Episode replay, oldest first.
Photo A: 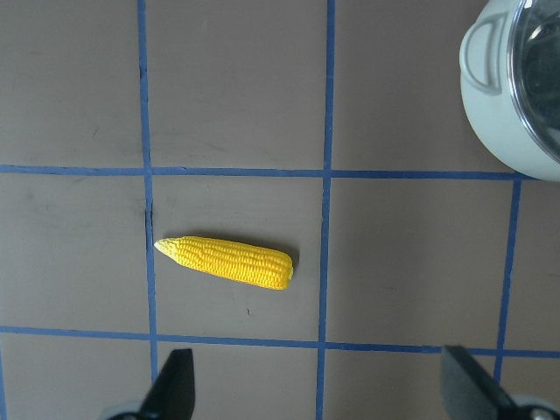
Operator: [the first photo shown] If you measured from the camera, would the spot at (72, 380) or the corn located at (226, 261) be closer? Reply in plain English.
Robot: The corn located at (226, 261) is nearer the lens.
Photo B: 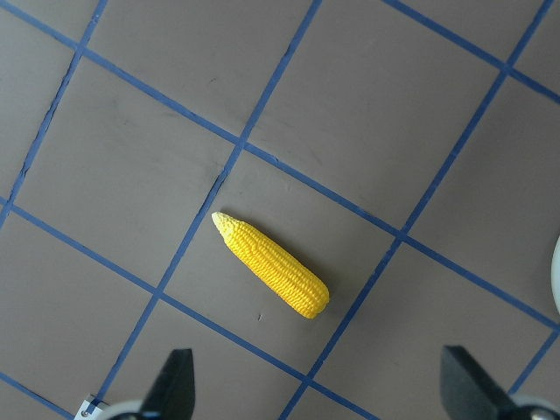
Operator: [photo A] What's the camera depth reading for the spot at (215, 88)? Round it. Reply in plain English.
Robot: That's 52cm.
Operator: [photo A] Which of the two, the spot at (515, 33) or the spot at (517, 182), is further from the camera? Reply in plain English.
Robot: The spot at (517, 182).
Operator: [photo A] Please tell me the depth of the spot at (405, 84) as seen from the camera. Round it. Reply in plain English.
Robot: That's 50cm.
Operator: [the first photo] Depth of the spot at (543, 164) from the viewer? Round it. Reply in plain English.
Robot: Close to 40cm.
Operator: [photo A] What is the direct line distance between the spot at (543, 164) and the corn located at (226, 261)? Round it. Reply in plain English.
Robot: Around 36cm, point to point.
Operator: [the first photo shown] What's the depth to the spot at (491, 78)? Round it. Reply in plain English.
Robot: 39cm, roughly.
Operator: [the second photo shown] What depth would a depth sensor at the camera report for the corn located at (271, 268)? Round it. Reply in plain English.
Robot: Approximately 50cm.
